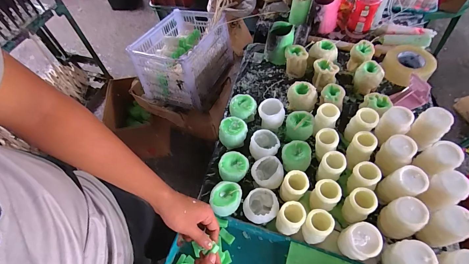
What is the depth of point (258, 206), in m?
0.546
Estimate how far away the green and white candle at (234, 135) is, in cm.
68.9
